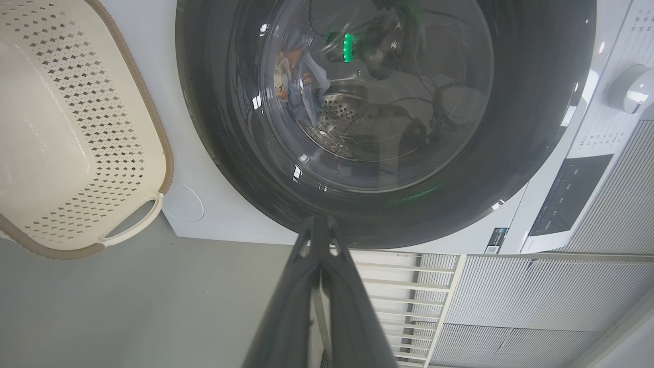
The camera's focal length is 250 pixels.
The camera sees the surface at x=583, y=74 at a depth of 229 millimeters.
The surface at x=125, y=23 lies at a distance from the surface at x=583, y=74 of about 521 millimeters.
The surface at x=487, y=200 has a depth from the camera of 322 millimeters.
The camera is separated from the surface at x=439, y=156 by 343 millimeters.
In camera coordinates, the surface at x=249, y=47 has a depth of 291 millimeters.
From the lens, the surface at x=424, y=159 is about 357 millimeters away.
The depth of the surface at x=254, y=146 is 344 millimeters.
